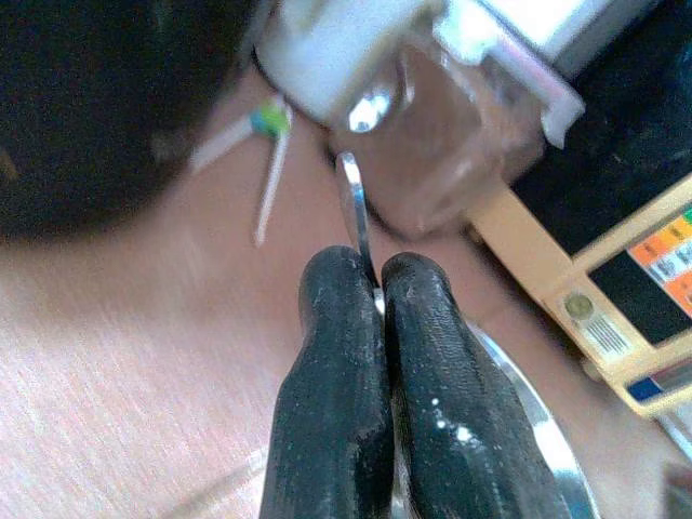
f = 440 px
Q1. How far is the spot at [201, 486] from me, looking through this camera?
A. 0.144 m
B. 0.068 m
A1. A. 0.144 m

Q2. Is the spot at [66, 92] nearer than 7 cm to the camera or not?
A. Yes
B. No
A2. B. No

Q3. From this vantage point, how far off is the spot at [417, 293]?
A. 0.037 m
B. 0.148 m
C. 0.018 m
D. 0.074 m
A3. D. 0.074 m

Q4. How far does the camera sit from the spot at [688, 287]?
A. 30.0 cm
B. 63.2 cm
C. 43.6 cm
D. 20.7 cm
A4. A. 30.0 cm

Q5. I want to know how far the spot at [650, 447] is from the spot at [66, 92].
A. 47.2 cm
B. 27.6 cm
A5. A. 47.2 cm

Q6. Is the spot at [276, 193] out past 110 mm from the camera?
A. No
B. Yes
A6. B. Yes

